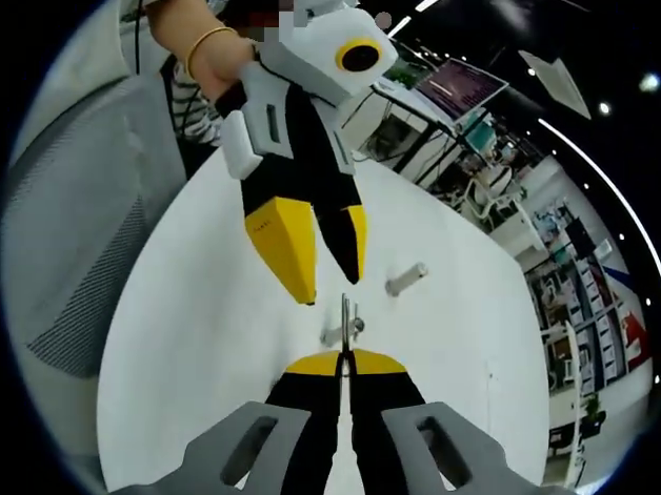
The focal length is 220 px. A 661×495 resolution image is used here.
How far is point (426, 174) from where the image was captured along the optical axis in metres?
1.865

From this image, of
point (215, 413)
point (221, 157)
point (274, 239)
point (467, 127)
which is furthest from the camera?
point (467, 127)

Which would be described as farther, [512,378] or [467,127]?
[467,127]

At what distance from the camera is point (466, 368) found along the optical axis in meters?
0.290

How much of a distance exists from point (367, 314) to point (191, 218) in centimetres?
24.8

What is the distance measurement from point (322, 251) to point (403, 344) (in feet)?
0.542

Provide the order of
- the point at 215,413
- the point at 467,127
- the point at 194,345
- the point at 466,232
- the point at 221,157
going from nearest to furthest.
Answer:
the point at 215,413
the point at 194,345
the point at 221,157
the point at 466,232
the point at 467,127

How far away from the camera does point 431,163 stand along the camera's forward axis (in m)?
1.820

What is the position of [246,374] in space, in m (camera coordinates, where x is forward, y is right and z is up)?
(0.171, -0.078, -0.116)

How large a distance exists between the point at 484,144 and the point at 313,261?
1.942m

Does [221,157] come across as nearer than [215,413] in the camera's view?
No

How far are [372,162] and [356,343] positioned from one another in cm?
42.8

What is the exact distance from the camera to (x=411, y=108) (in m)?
0.456

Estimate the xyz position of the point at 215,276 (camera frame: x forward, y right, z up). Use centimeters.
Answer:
(20.9, -12.0, -3.0)

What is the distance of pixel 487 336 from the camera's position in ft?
1.196

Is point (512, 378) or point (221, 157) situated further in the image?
point (512, 378)

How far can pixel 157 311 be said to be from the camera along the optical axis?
0.523ft

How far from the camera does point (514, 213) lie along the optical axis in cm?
256.7

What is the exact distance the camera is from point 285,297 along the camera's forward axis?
0.767 feet

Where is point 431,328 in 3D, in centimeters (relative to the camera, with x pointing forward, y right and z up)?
(30.4, 15.4, -12.5)

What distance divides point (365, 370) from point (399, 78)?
3790 millimetres

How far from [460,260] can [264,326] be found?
1.499 ft

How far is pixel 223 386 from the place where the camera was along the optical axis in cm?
15.5
